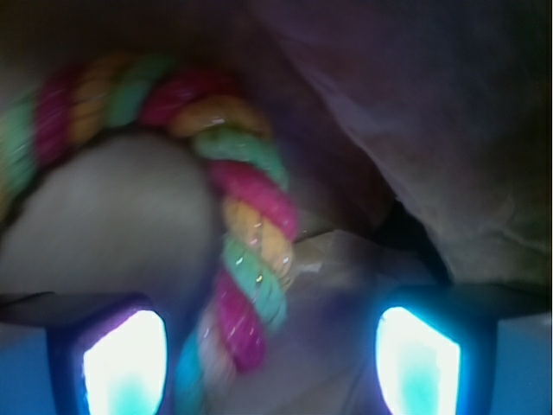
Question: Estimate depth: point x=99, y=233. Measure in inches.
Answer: about 3.1 inches

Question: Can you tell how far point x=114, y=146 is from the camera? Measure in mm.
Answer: about 81 millimeters

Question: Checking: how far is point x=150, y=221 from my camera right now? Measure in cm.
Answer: about 8.4 centimeters

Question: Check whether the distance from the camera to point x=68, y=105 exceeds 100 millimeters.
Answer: no

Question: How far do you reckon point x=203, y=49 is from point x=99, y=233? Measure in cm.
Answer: about 6.2 centimeters

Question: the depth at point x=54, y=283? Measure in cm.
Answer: about 7.4 centimeters

